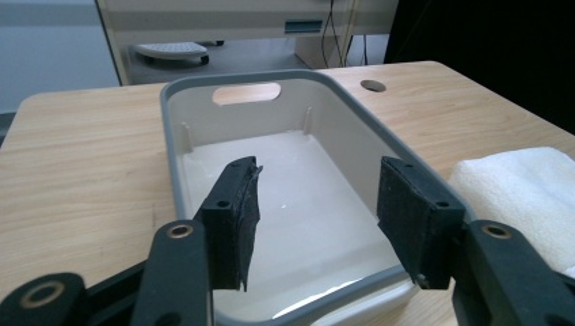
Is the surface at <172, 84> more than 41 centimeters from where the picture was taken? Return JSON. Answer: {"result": false}
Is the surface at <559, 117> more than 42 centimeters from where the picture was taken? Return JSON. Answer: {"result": true}
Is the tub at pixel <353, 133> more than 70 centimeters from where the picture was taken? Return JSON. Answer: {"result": false}
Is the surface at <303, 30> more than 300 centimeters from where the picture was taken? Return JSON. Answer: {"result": false}
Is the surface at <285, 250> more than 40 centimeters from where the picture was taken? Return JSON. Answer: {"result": false}
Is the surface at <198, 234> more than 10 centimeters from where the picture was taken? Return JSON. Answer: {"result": false}
